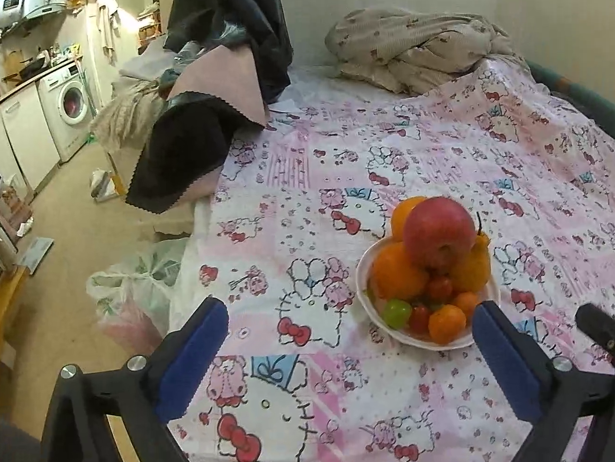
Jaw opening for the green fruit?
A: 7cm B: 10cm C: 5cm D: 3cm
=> D: 3cm
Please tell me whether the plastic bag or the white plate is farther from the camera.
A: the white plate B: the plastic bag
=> B: the plastic bag
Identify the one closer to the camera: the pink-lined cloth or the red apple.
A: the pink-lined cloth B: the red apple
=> B: the red apple
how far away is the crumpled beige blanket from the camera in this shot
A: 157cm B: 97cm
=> B: 97cm
